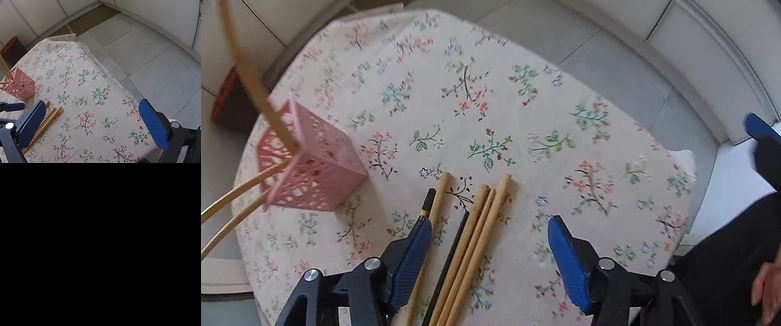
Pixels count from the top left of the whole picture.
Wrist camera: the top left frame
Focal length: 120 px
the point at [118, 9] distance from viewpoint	0.92 m
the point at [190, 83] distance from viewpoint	0.44 m
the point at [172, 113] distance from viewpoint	0.41 m
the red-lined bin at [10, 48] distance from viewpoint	0.79 m
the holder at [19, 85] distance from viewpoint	0.30 m
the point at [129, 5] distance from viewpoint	0.68 m
